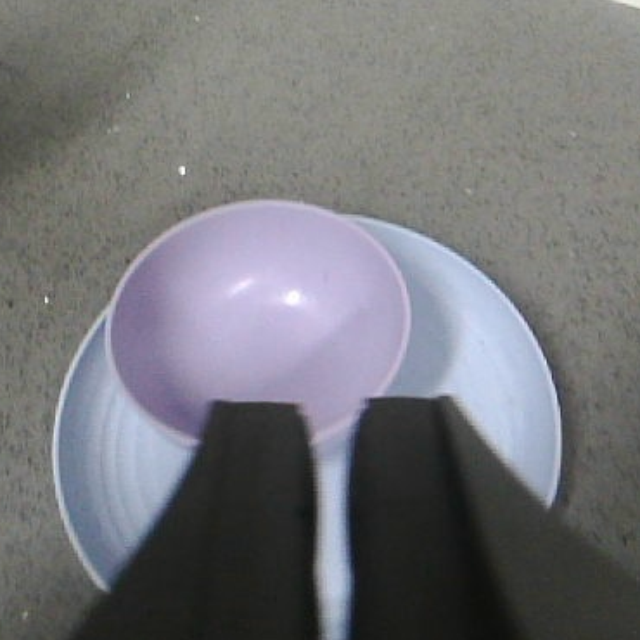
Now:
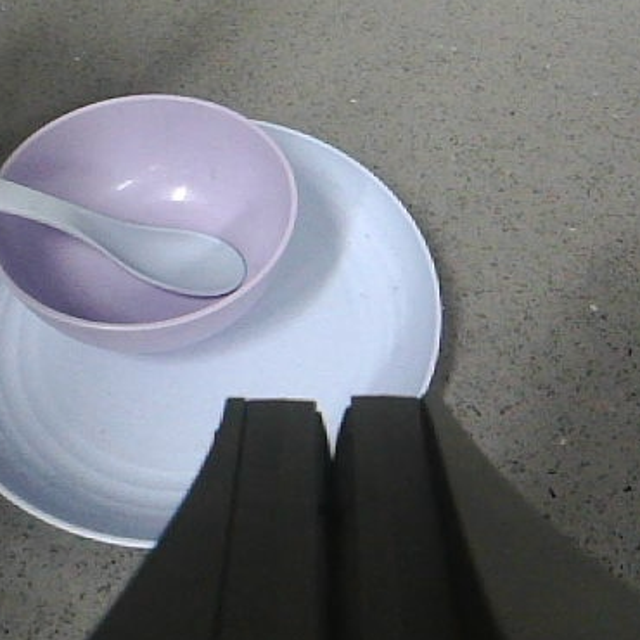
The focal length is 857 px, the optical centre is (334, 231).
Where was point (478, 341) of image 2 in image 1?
[599, 461]
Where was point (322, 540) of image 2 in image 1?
on the gripper
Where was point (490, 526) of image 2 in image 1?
on the gripper
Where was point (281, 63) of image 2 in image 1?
[394, 149]
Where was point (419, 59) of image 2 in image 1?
[536, 145]
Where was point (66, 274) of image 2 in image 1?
[182, 375]
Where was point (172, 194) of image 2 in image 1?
[285, 297]
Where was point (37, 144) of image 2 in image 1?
[158, 248]
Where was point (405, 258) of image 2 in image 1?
[521, 370]
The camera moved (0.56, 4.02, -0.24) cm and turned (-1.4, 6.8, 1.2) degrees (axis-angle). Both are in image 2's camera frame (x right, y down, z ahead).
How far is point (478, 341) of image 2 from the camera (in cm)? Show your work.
In image 1: (599, 461)
Lens distortion: small
Corrected for the turn = (599, 461) rotated by (1.4, -6.8, -1.2) degrees = (494, 428)
Shift in y = 428 − 341 = 87 px
Pixels from centre = 428 − 231 = 197 px
Depth = (focal length × move down − pixels from centre × move ahead) ÷ shift = (857 × 4.02 − 197 × (-0.24)) ÷ 87 = (3445.14 − (-47.28)) ÷ 87 = 3492.42 ÷ 87 = 40.1 cm
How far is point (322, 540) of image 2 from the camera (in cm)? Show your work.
In image 1: it moves with the camera, so can't triangulate
Depth ≈ 8.6 cm
